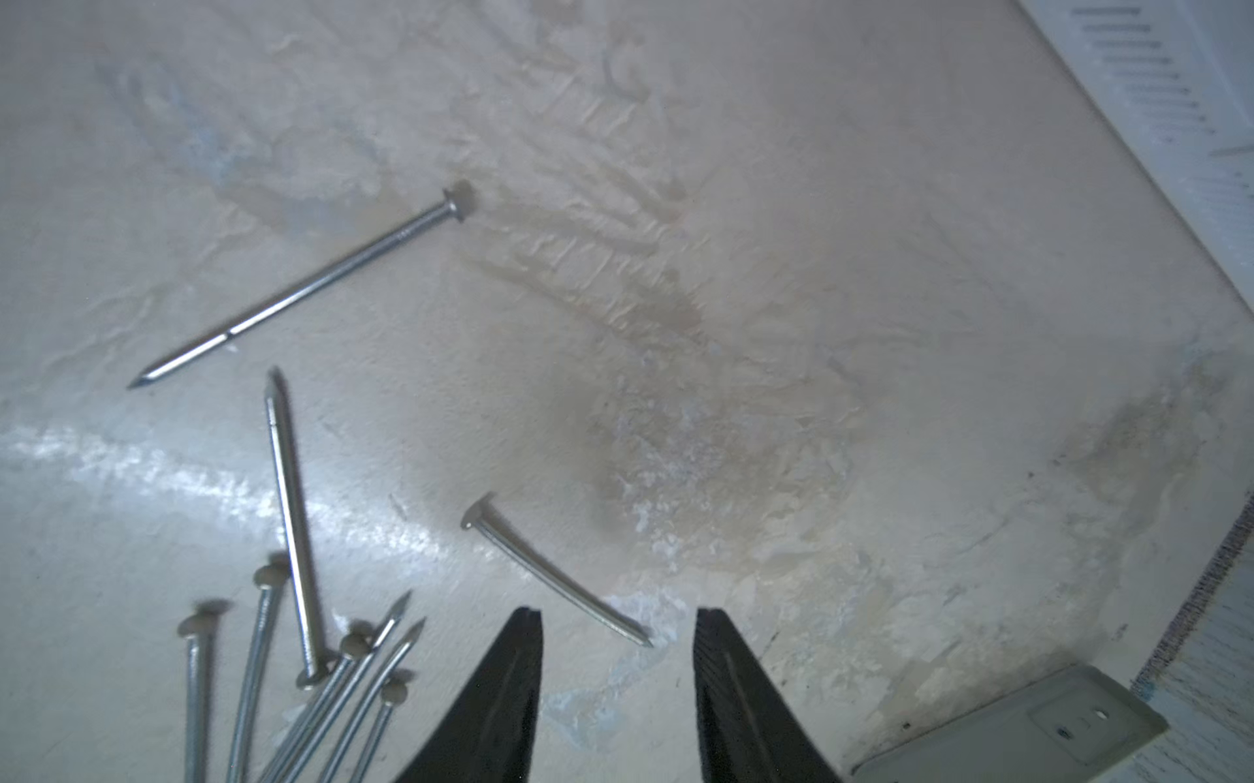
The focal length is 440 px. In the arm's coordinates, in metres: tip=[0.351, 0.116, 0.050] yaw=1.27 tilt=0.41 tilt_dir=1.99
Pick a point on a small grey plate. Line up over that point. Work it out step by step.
Small grey plate: at (1019, 724)
Going straight down, the gripper lands at: (582, 544)
Offset right in the picture ≈ 0.203 m
Offset up in the picture ≈ -0.114 m
Picture right, in the arm's axes = (cos(yaw), sin(yaw)) = (cos(1.27), sin(1.27)) = (0.296, 0.955)
Picture up, in the arm's axes = (-sin(yaw), cos(yaw)) = (-0.955, 0.296)
Move = offset right × picture right + offset up × picture up = 0.203 × (0.296, 0.955) + (-0.114) × (-0.955, 0.296) = (0.169, 0.160) m
New position = tip + move = (0.351, 0.116) + (0.169, 0.160) = (0.520, 0.276) m
Length of the move = √(0.169² + 0.160²) = 0.233 m
Lined up before moving (within 0.02 m)? 0.233 ≥ 0.02, so no
